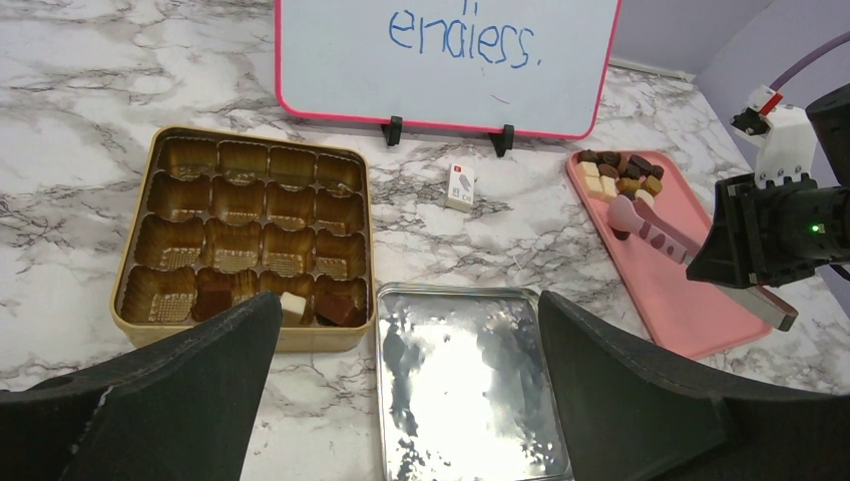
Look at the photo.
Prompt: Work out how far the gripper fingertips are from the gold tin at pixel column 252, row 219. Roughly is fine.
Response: around 11 inches

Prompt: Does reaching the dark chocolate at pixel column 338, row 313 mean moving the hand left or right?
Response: left

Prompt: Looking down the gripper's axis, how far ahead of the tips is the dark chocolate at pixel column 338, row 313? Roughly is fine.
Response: around 4 inches

